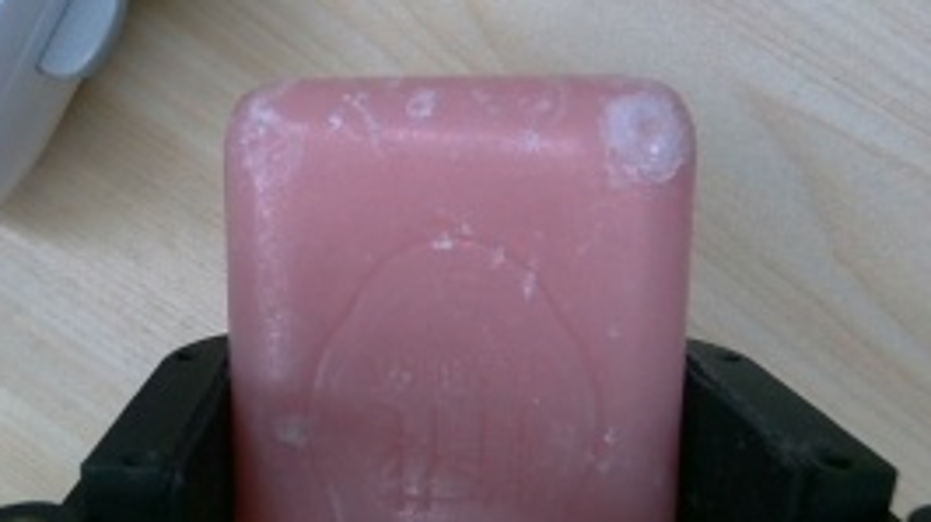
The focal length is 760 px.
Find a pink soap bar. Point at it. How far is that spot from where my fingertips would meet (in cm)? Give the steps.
Where the fingertips would meet: at (443, 387), depth ≈ 11.2 cm
Pink soap bar: at (460, 208), depth ≈ 7.5 cm
Forward = object depth - fingertip depth = 7.5 - 11.2 = -3.7 cm
Right of the fingertips ≈ -0.1 cm
Down from the fingertips ≈ -2.0 cm
Distance = √(forward² + right² + down²) = √((-3.7)² + (-0.1)² + (-2.0)²) = 4.2 cm
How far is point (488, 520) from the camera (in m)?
0.08
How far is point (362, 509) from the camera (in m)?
0.08
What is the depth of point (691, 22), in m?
0.15
